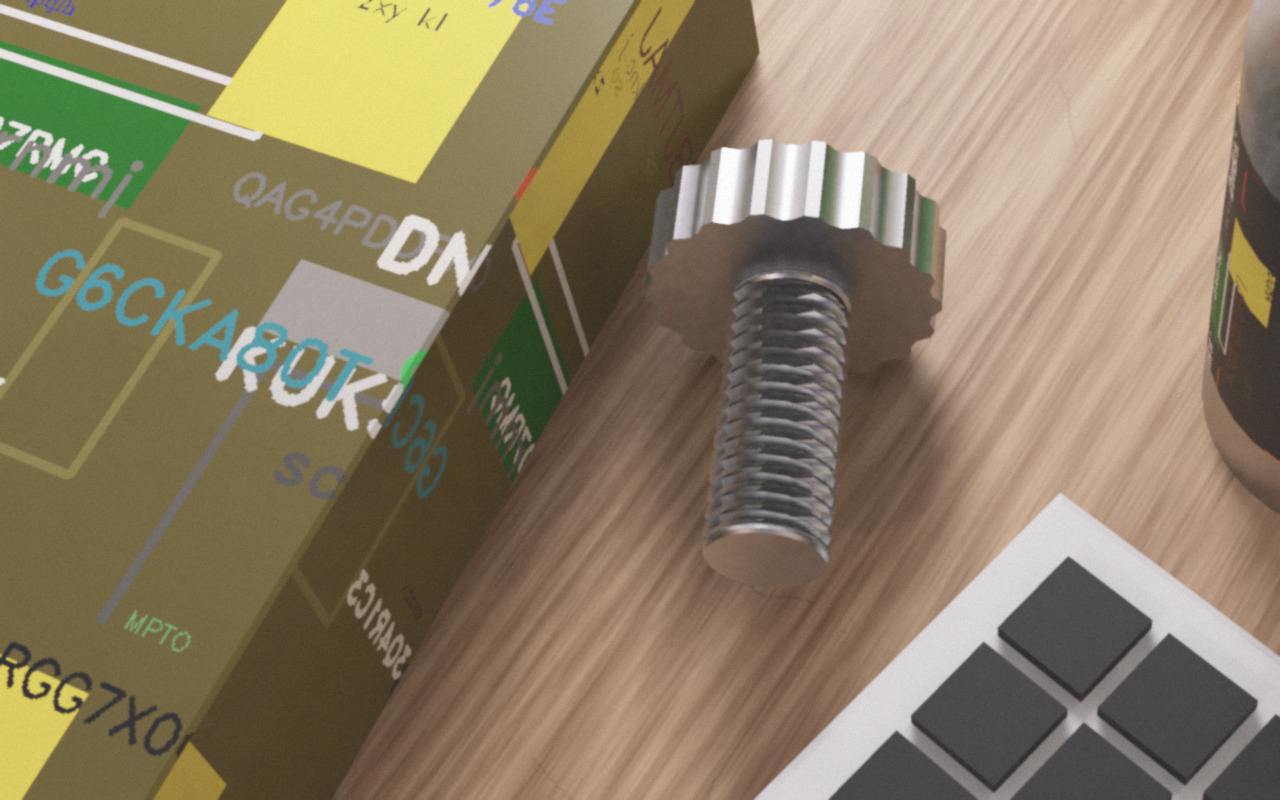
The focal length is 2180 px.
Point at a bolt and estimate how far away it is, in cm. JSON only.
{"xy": [788, 327], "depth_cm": 33.8}
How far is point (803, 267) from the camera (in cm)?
34.2
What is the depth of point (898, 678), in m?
0.325
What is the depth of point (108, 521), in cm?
31.6
